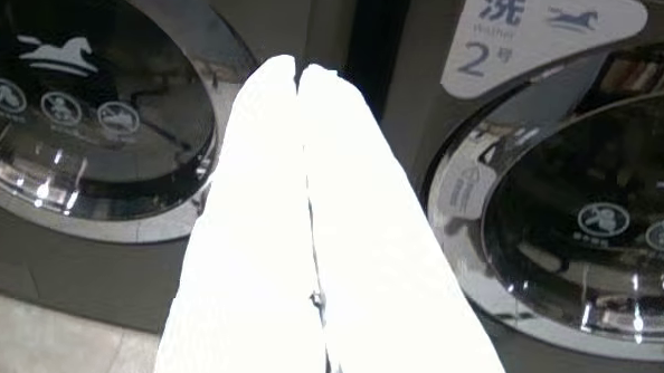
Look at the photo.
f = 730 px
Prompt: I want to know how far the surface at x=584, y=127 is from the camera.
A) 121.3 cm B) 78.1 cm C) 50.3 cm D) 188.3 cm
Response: B)

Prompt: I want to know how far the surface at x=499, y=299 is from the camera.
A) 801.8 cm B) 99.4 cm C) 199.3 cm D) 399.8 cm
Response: B)

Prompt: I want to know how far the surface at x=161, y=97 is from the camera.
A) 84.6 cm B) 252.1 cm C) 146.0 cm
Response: A)

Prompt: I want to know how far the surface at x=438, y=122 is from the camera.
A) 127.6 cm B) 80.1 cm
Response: B)

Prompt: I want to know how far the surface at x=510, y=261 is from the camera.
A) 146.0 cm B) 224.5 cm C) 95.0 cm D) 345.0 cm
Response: C)

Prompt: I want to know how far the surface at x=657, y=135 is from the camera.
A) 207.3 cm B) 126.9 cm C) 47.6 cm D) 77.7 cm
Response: D)

